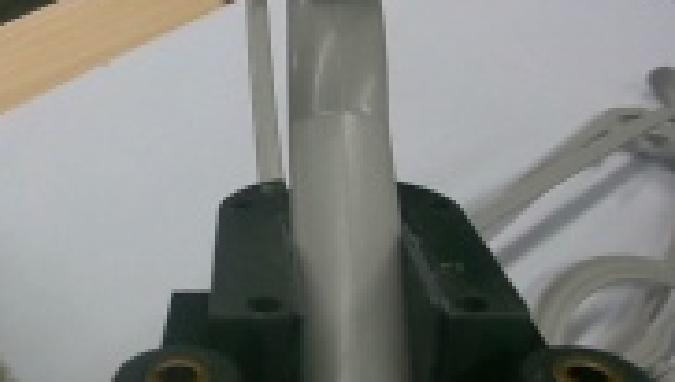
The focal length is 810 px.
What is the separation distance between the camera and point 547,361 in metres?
0.08

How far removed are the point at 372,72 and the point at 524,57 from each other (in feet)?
1.58

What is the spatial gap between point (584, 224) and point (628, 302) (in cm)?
5.5

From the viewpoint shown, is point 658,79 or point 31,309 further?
point 658,79

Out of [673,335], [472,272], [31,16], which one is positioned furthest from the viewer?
[31,16]

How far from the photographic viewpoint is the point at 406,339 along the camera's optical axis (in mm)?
91

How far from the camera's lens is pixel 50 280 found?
39.4 centimetres

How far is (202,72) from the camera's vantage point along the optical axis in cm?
51.5

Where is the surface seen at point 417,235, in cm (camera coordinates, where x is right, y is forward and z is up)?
(0.9, 9.6, -0.5)

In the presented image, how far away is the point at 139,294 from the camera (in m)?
0.40

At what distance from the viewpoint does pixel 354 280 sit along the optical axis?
0.09 metres

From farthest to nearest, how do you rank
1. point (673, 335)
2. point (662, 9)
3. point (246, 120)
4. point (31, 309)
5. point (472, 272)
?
point (662, 9) → point (246, 120) → point (673, 335) → point (31, 309) → point (472, 272)

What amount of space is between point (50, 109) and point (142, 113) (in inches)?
2.17

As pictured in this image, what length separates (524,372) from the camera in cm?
7.5

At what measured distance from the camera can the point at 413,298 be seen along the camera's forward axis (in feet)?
0.29

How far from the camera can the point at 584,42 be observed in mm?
598

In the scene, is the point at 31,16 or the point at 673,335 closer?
the point at 673,335

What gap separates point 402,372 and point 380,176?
0.090 ft

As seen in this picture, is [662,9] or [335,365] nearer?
[335,365]

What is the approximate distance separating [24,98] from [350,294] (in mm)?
454

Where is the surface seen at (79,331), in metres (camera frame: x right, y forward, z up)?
(-0.124, 0.378, -0.068)

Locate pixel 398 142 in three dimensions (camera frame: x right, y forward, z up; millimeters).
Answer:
(36, 501, 30)

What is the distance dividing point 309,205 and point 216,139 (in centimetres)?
38.6
